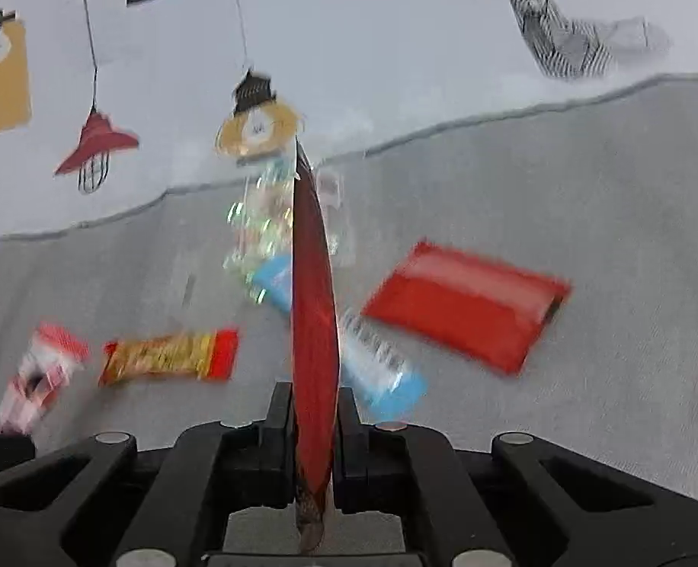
Compute the depth of pixel (485,245) in camera coordinates.

The distance from the camera to pixel (485,245) comes out to 28.3 centimetres.

I need to know: is pixel (84,421) nearer the camera than pixel (555,90) is? Write 1 for yes and 0 for no.

1

camera distance: pixel (591,222) less than pixel (574,388)? Write 1 for yes and 0 for no.

0

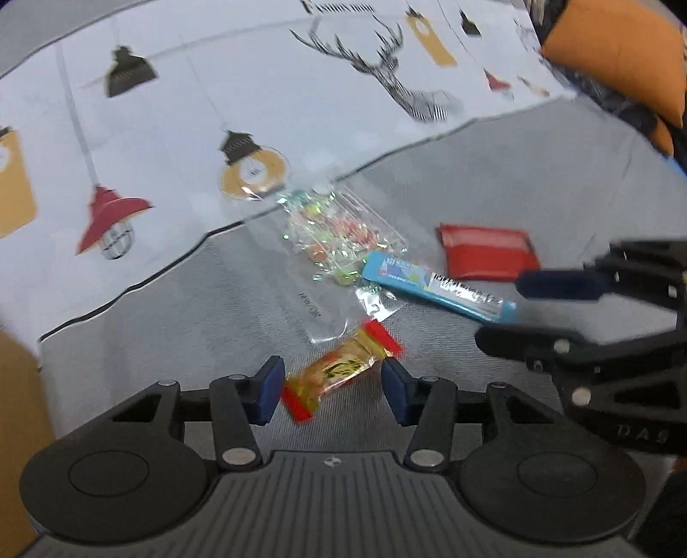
Compute the depth of pixel (579,340) in camera coordinates.

The distance from the camera to pixel (579,340) comes out to 10.2 centimetres.

I need to know: is pixel (341,218) nearer the camera than pixel (290,525) is? Write 1 for yes and 0 for no.

0

camera distance: pixel (240,270) less than pixel (288,402)? Write 1 for yes and 0 for no.

0

